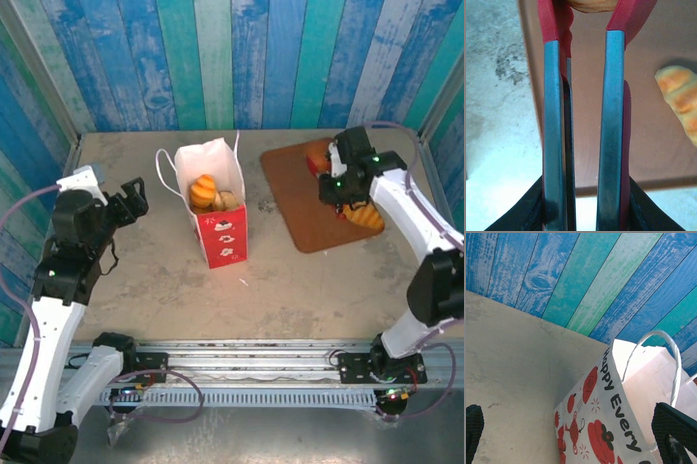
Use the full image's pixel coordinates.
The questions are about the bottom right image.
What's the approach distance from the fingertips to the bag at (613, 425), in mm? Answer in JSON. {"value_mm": 85}
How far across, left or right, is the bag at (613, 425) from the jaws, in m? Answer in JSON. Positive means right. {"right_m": 0.055}
